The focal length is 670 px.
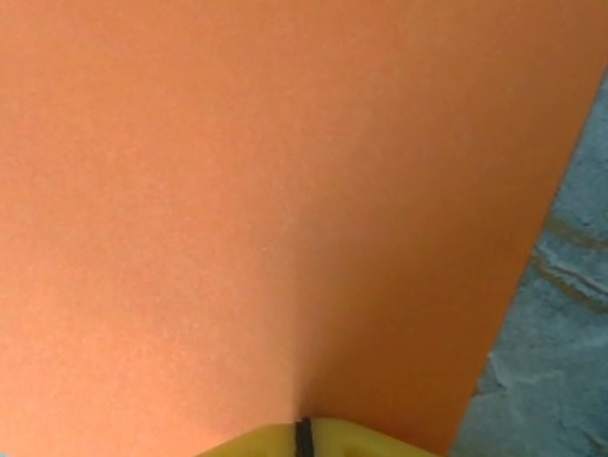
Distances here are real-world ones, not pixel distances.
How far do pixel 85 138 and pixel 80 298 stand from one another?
0.027m

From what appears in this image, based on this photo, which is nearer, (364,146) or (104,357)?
(364,146)

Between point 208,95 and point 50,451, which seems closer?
point 208,95

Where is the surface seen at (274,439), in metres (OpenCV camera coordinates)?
(-0.004, 0.026, 0.084)

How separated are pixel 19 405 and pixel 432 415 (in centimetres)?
8.1

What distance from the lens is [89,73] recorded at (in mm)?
86

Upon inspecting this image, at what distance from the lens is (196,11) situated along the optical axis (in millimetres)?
75

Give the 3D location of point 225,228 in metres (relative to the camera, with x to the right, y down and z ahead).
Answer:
(-0.010, 0.000, 0.085)

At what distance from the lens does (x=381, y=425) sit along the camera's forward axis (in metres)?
0.088

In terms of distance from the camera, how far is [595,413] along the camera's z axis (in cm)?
7.4

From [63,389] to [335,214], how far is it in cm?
6.6

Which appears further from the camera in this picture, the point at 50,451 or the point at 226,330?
the point at 50,451

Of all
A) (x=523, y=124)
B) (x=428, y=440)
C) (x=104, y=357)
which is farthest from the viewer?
(x=104, y=357)

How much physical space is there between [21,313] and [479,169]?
8.1 cm

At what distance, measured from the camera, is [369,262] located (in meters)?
0.078

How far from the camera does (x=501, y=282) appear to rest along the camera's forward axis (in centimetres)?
7.2

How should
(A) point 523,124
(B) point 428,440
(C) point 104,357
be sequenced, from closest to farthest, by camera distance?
(A) point 523,124 < (B) point 428,440 < (C) point 104,357

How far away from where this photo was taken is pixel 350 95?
0.071m

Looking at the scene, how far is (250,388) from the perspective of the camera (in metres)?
0.095

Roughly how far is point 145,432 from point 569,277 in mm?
73

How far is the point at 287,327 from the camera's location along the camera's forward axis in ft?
0.286

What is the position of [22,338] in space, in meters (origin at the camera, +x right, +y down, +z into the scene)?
(-0.049, 0.019, 0.115)

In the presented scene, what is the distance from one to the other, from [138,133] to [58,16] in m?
0.018
